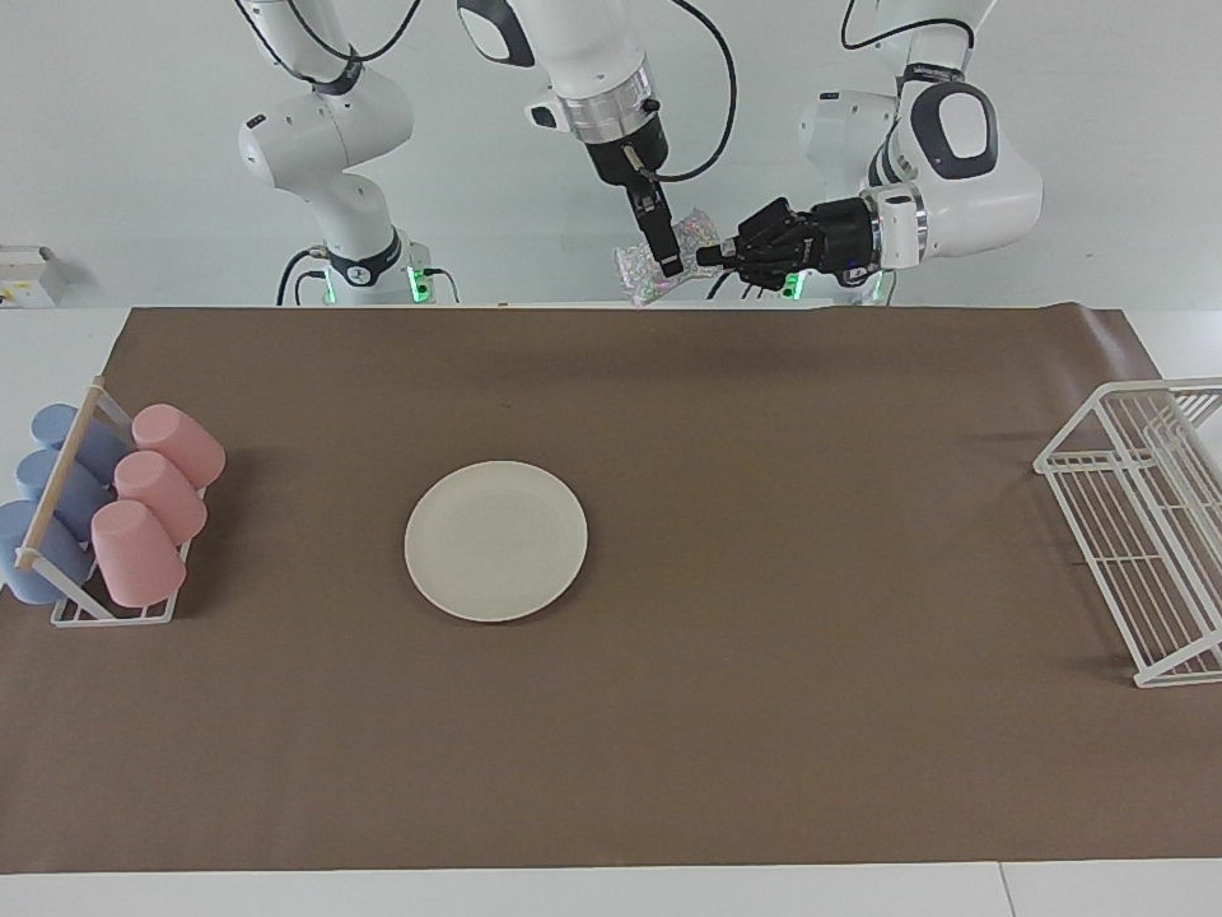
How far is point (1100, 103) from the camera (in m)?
1.679
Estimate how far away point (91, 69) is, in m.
1.528
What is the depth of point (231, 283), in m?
1.965
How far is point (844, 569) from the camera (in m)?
0.989
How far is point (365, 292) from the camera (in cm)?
131.8
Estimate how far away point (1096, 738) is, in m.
0.870
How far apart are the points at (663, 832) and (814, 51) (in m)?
1.455
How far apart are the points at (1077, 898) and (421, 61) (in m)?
1.665
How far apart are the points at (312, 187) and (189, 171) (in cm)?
80.0
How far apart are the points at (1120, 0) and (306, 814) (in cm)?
193.2
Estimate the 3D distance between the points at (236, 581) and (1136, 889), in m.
1.040
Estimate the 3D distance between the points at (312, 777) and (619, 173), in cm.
69.4
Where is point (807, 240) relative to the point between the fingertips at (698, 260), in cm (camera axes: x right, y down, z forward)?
11.2, -1.6, -2.2
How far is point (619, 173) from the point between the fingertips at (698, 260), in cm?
14.5
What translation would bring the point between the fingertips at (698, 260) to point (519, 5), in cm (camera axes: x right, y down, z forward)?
-16.7, -14.9, -21.6
